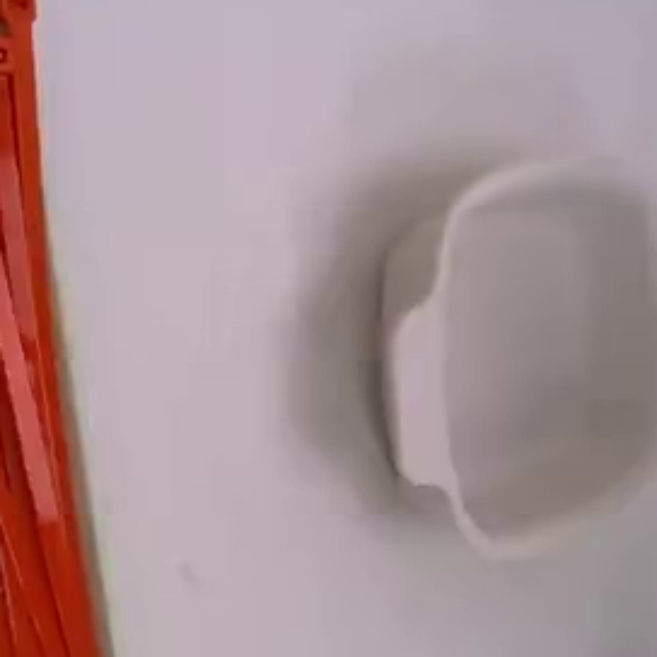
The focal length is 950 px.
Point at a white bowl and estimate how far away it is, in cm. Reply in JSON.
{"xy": [532, 298], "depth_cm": 42.4}
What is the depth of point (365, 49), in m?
0.339
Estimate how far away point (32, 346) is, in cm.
23.7
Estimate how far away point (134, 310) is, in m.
0.274
